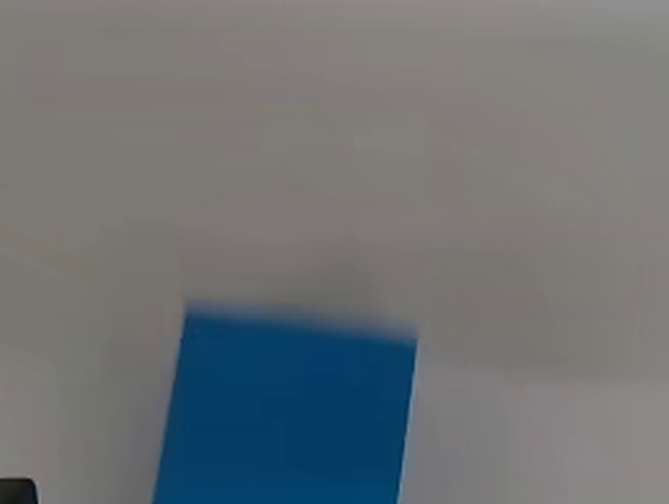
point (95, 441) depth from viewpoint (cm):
19.5
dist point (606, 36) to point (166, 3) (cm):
9.7
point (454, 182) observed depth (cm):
21.4
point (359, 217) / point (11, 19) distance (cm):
8.9
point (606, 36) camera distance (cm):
22.4
